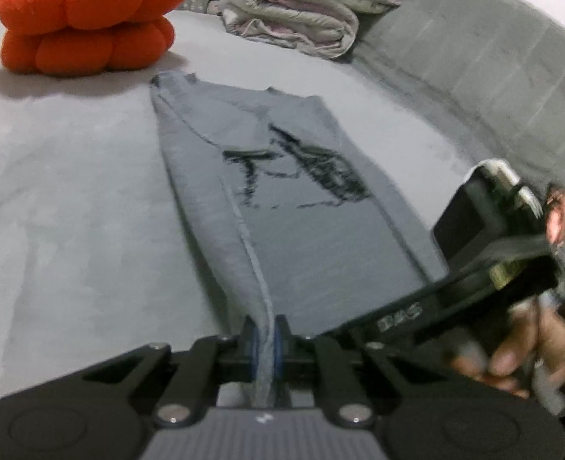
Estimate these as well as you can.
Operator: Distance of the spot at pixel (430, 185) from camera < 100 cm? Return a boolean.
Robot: True
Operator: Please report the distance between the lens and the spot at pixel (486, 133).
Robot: The camera depth at the spot at pixel (486, 133) is 73.8 cm.
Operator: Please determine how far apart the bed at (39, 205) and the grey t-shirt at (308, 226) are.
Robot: Taking depth into account, the bed at (39, 205) and the grey t-shirt at (308, 226) are 24.2 cm apart.
